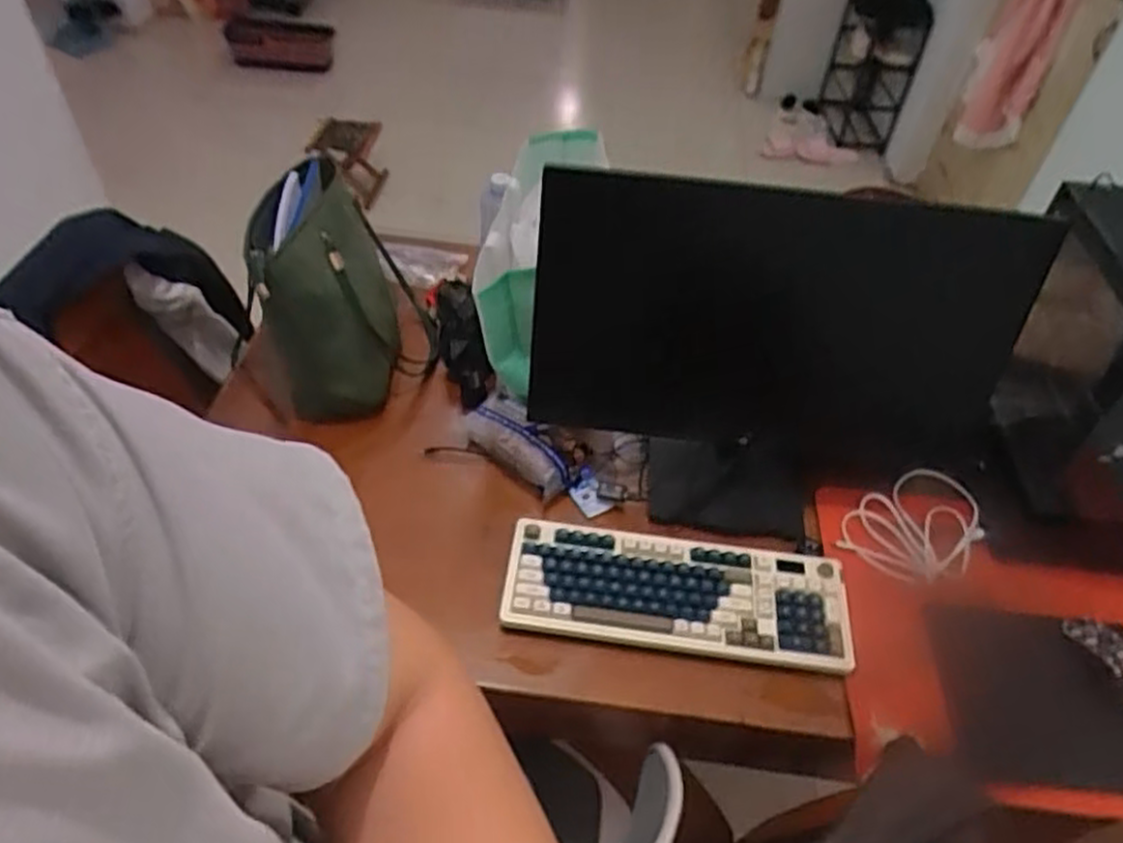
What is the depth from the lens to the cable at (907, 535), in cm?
108.0
